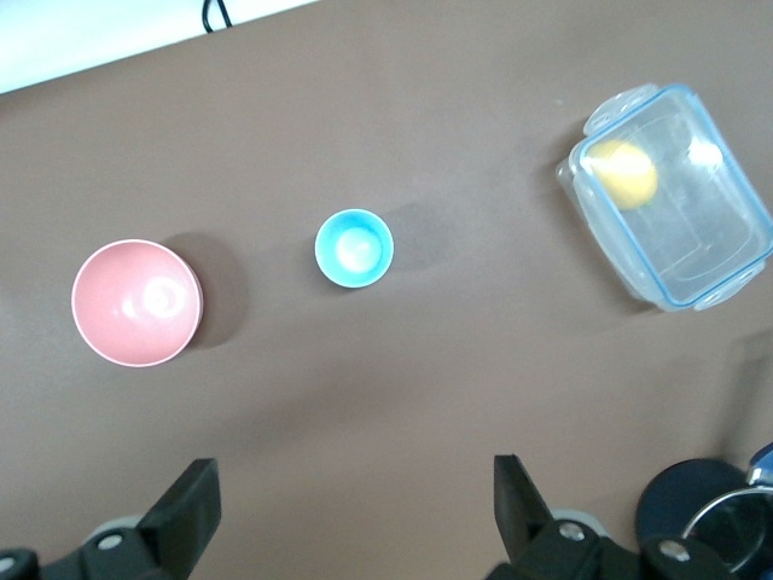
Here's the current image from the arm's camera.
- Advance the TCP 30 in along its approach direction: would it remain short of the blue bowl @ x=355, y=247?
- No.
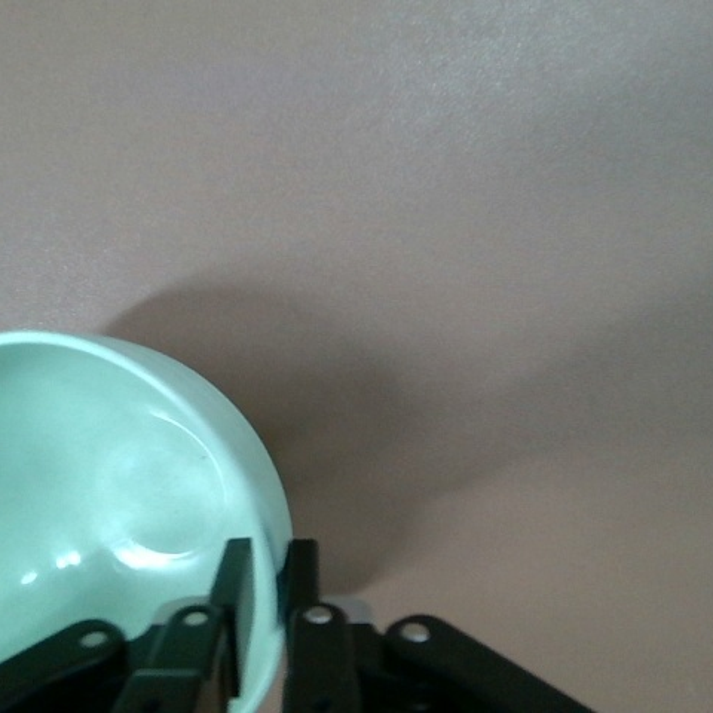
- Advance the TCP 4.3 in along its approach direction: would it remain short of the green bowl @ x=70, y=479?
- No.
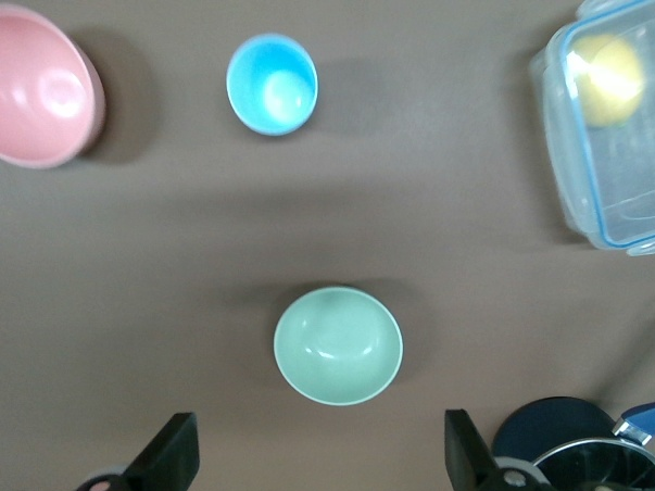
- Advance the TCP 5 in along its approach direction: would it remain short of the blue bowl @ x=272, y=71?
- Yes.
